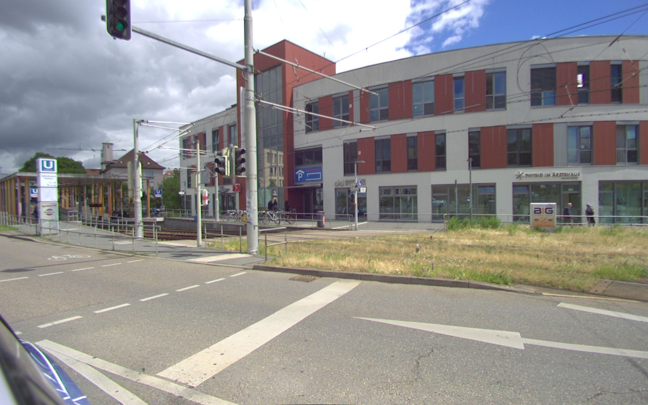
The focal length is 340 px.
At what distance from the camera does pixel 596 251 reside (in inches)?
398

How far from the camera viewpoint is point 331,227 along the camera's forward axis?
22.4 m

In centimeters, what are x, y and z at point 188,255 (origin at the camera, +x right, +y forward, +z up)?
(-417, 1075, -169)

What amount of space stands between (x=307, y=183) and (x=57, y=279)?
24.2 m

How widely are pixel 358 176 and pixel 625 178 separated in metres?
18.0

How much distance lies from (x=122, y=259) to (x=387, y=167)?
2038 centimetres

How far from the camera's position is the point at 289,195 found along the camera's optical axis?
103 ft

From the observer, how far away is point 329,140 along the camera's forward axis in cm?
2917

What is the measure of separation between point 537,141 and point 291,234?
18.0 meters

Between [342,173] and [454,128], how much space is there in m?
9.30

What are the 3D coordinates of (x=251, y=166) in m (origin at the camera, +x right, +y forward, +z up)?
(-2.13, 10.63, 1.08)

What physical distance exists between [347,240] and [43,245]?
13096 millimetres

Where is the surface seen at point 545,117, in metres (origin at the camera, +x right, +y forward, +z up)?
(15.50, 22.99, 5.52)

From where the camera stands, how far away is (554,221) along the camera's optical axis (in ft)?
55.1

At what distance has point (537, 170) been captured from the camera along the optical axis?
75.7 ft

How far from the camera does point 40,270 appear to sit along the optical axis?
8.36 meters

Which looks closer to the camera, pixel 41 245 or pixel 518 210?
pixel 41 245

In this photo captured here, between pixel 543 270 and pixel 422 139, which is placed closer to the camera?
pixel 543 270

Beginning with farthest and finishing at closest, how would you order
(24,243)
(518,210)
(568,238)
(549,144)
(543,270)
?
(518,210)
(549,144)
(24,243)
(568,238)
(543,270)

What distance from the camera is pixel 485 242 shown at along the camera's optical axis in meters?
12.9

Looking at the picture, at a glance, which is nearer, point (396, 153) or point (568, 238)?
point (568, 238)

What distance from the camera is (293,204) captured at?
31.8 meters

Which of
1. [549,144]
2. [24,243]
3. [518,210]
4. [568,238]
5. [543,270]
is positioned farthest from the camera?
[518,210]
